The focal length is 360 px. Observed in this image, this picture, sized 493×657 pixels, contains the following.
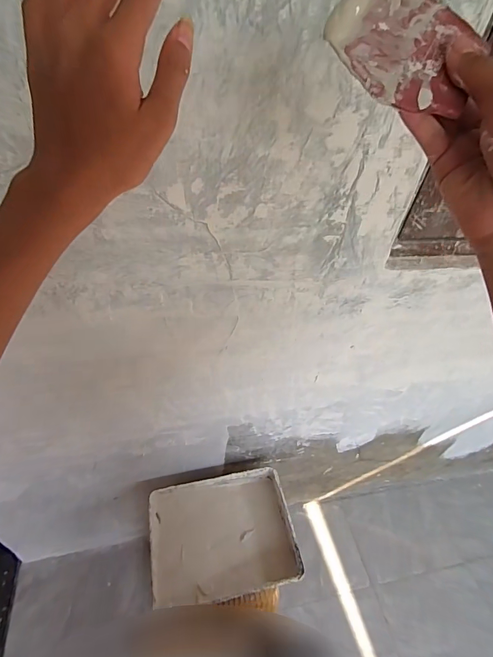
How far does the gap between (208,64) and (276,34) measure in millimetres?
72

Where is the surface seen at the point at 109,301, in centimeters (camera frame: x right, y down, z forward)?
(-21.0, -4.1, 55.1)

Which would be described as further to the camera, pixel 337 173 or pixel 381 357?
pixel 381 357

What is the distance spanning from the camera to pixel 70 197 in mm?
215

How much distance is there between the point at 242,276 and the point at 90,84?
1.236ft

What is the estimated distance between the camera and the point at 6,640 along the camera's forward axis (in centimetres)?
106.5

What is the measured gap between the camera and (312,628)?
1.199 m

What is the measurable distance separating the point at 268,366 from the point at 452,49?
1.948 feet

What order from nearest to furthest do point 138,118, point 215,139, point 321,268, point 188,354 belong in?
1. point 138,118
2. point 215,139
3. point 321,268
4. point 188,354

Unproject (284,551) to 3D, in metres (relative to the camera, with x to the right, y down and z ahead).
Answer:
(0.097, 0.565, 0.910)

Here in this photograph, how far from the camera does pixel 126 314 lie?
574 mm

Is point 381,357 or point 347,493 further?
point 347,493

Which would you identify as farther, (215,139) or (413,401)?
(413,401)

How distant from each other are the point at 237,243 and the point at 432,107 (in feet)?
1.095

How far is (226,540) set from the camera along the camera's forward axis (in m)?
0.912

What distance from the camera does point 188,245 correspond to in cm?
50.9

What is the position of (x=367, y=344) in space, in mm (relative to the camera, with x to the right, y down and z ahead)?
(254, 34, 755)

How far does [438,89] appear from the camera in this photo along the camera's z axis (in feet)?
0.699

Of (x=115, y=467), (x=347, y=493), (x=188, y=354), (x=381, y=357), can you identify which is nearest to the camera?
(x=188, y=354)

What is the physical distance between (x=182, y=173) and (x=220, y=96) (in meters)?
0.093

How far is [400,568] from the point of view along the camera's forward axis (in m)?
1.312

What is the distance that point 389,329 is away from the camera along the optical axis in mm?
727

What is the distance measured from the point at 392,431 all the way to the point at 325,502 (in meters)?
0.515
